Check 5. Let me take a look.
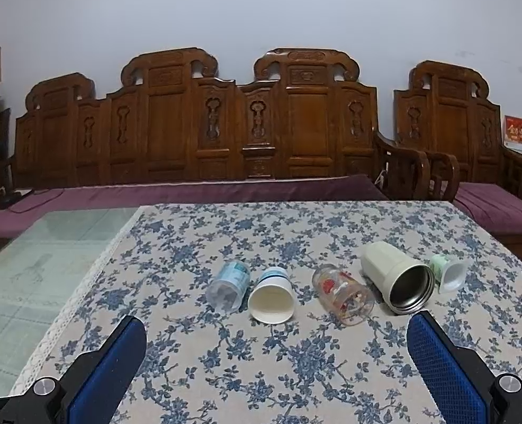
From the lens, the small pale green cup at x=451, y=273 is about 52 centimeters away.
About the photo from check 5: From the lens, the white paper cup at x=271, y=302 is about 48 centimeters away.
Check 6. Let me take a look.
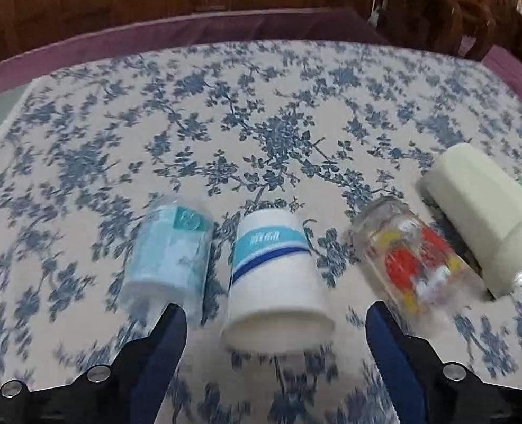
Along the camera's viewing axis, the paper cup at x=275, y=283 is 18 centimeters out.
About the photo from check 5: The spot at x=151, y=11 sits 143 centimeters from the camera.
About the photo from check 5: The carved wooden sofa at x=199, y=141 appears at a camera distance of 158 centimeters.
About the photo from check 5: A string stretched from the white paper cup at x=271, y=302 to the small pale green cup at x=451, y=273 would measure 34 centimeters.
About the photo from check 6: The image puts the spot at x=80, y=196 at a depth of 30 centimeters.
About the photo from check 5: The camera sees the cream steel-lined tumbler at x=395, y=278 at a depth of 45 centimeters.
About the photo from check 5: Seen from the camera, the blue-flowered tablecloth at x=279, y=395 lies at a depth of 35 centimeters.
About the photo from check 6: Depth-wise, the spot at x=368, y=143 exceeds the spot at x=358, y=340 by 14 centimeters.
